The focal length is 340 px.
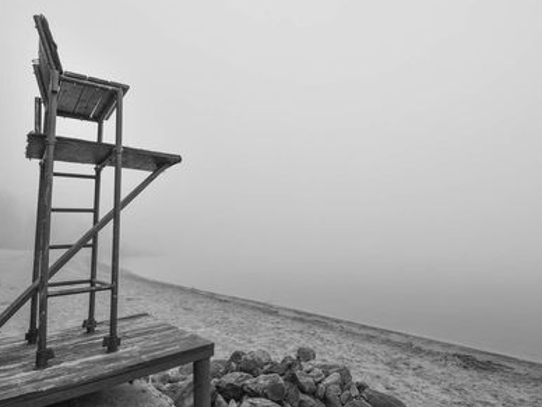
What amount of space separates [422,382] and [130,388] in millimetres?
7335

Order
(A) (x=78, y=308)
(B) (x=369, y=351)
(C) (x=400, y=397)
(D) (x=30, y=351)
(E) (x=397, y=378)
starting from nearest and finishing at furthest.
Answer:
(D) (x=30, y=351) < (C) (x=400, y=397) < (E) (x=397, y=378) < (B) (x=369, y=351) < (A) (x=78, y=308)

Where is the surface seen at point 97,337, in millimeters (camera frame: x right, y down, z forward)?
(-2114, 1662, 4350)

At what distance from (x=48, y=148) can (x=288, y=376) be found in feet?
16.2

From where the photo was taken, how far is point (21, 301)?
346 centimetres

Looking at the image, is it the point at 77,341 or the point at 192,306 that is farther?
the point at 192,306

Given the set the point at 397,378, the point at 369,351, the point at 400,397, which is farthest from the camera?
the point at 369,351

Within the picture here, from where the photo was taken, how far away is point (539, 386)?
8823 millimetres

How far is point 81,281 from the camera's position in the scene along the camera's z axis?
4.28 metres

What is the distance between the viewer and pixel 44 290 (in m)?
3.41

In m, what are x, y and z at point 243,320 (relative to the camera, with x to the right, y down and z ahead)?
(-1.07, 4.98, 14.36)

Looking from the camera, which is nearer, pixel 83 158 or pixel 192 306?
pixel 83 158

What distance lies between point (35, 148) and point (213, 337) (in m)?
8.95

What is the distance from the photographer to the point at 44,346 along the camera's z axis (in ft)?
11.2

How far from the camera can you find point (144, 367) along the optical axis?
3.50 meters

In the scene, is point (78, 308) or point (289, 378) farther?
point (78, 308)

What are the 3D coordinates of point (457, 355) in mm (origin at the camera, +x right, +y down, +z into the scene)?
(6583, 5368, 11298)

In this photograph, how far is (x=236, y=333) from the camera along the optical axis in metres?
12.1

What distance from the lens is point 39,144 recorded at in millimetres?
3832

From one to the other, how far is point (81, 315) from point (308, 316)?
10.0 m

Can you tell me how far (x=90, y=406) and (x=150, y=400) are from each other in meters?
0.61

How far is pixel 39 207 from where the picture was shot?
401cm

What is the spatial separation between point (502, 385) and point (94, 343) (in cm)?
1010
